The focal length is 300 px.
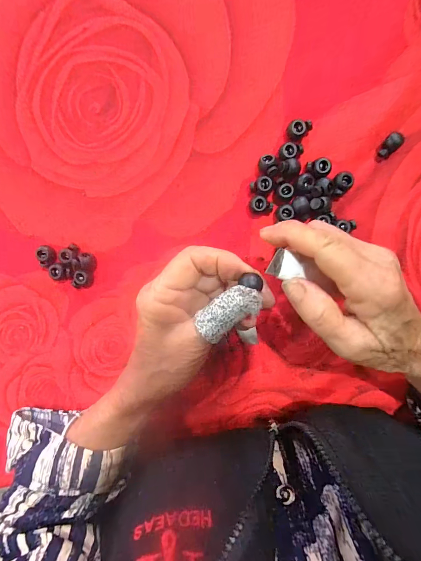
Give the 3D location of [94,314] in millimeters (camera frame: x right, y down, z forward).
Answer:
(-105, 31, 275)

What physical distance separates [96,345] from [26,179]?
6.18 inches

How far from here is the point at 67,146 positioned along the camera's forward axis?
0.260 meters

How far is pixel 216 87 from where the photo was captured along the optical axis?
249mm

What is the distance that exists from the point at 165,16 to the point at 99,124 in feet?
0.325

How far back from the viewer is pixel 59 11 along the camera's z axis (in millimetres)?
245

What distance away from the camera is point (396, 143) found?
236 millimetres

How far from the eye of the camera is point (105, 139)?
0.849ft

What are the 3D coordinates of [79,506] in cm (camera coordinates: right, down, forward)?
(-10.3, 17.9, 24.0)

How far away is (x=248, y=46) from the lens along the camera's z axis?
24.4cm

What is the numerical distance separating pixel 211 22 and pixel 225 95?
55mm

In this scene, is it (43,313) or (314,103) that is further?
(43,313)

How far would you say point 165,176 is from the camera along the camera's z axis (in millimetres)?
262

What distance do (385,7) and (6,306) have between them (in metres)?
0.402

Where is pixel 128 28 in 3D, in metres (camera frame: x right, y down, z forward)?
(-0.066, -0.204, 0.245)

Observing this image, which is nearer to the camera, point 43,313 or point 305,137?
point 305,137

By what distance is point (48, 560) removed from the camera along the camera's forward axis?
0.210 metres

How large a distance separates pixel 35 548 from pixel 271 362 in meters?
0.220

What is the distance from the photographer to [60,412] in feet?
0.920

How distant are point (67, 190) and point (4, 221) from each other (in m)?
0.062
